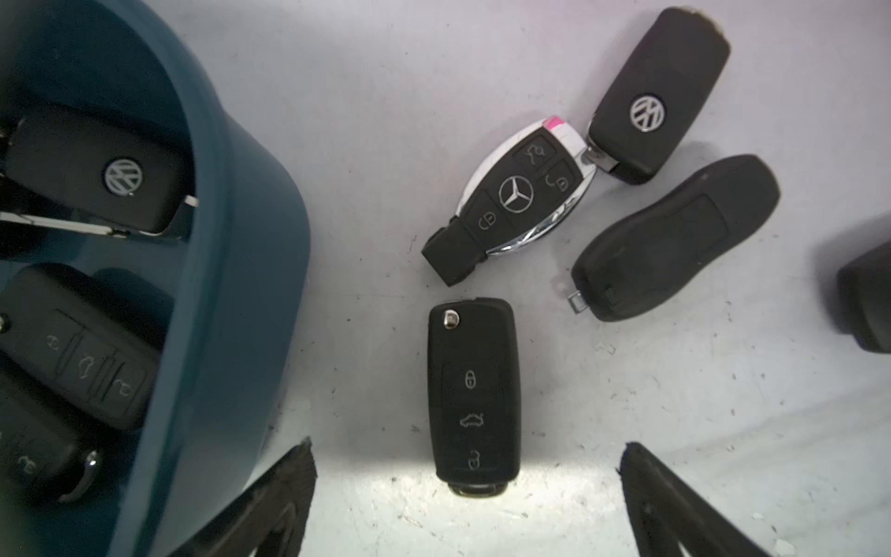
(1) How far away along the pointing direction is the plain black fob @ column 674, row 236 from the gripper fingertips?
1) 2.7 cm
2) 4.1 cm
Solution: 2) 4.1 cm
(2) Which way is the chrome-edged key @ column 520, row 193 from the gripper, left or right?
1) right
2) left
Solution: 1) right
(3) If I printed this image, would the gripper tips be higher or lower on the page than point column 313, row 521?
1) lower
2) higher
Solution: 2) higher
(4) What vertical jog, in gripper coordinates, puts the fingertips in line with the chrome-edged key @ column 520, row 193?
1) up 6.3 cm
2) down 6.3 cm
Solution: 1) up 6.3 cm
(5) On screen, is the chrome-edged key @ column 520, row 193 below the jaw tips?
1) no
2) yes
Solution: 1) no
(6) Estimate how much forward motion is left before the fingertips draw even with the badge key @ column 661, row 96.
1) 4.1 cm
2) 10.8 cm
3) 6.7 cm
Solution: 3) 6.7 cm
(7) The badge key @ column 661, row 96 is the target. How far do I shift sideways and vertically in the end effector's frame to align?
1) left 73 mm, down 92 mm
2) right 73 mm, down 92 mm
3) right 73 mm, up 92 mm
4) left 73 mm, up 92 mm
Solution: 3) right 73 mm, up 92 mm
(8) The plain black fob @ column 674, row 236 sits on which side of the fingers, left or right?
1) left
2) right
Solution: 2) right
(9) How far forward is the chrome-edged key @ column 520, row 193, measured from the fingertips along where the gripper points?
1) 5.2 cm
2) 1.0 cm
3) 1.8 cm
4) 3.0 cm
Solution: 1) 5.2 cm
